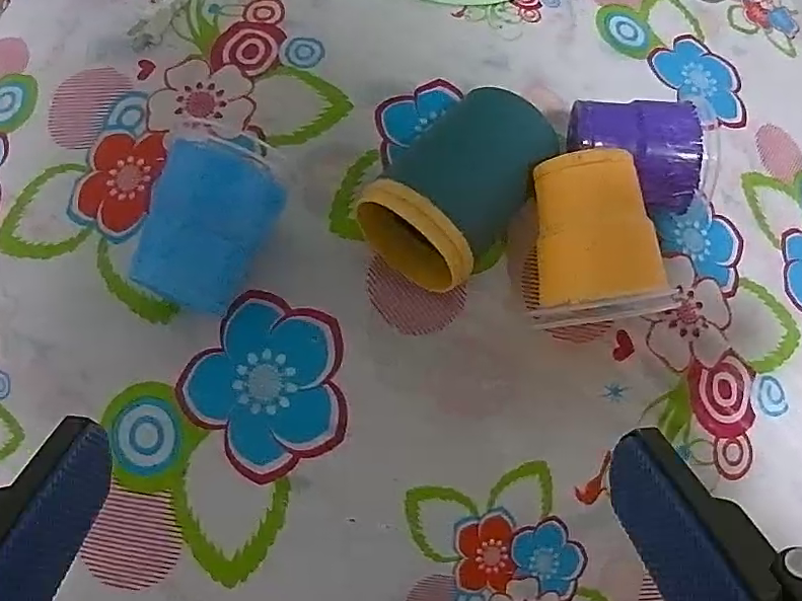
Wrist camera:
From the viewpoint of someone standing in front of the camera but facing away from the lens, on which side, left or right, does the blue cup at (x=218, y=201) sit relative to the purple cup at (x=663, y=137)?
left

Supposing the image were spun a quarter turn four times, would the blue cup at (x=218, y=201) lie to the right or left of the purple cup at (x=663, y=137)?
left

